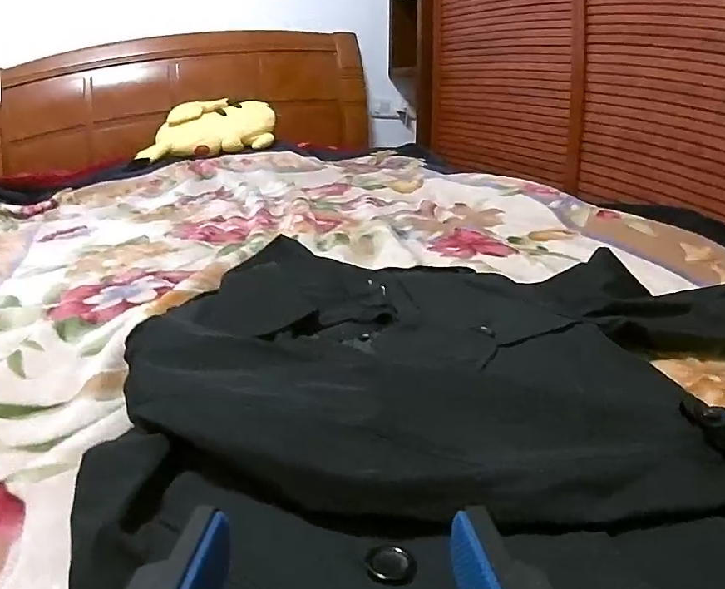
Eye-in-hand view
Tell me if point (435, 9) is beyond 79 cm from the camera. Yes.
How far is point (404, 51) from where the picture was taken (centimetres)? 201.4 cm.
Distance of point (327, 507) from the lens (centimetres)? 24.8 cm.
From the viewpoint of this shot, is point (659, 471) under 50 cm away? Yes.
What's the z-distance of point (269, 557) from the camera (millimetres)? 224 mm.
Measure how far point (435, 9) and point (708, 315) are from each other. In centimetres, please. 152.6 cm.
